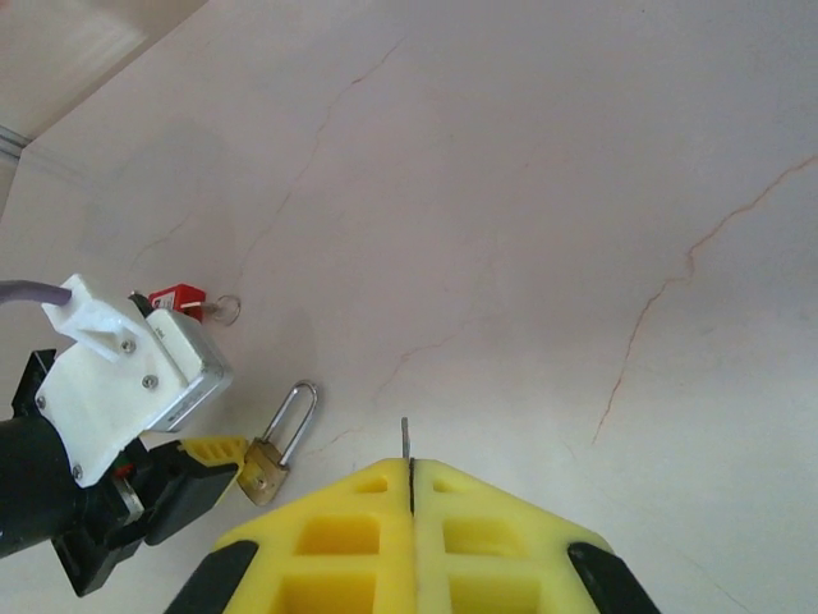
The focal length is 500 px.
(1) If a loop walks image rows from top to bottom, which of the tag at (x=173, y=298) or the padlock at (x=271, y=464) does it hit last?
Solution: The padlock
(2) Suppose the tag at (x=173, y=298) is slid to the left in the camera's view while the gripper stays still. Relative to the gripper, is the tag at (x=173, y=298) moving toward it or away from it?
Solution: Away from it
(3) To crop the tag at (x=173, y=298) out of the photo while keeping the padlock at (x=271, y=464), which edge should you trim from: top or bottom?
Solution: Top
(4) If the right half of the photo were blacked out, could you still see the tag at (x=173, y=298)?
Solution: Yes
